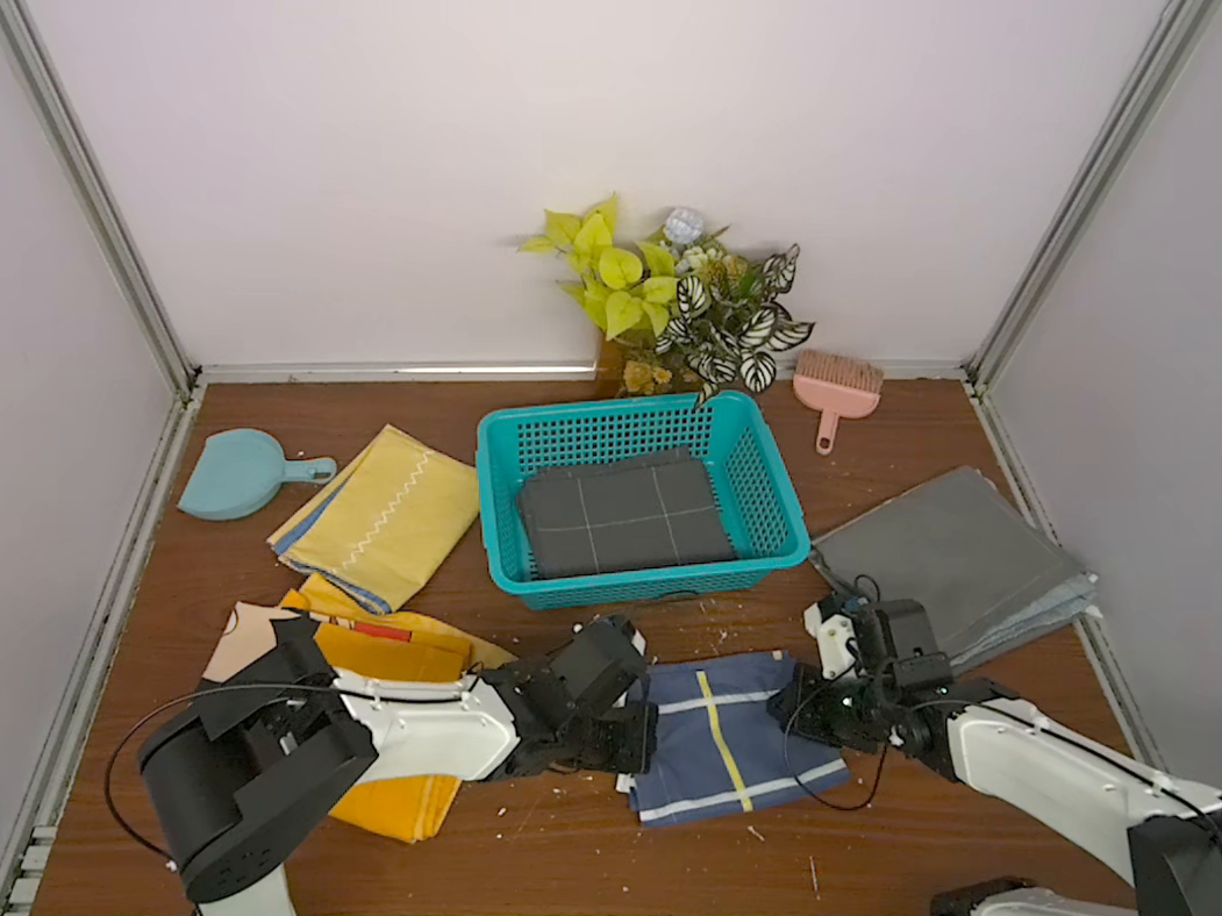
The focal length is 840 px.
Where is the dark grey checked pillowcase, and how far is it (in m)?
(655, 508), 1.067 m
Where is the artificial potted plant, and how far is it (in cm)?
(659, 337), 93.2 cm
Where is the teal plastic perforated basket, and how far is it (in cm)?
(683, 493), 107.5 cm
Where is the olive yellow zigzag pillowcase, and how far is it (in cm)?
(374, 529), 105.0 cm
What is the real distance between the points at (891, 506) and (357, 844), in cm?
73.2
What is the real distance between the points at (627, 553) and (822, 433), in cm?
34.6
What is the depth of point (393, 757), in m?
0.531
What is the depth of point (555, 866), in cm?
81.2
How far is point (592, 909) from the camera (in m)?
0.792
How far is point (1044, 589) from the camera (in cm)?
98.3
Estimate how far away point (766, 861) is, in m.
0.815
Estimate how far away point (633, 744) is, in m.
0.778
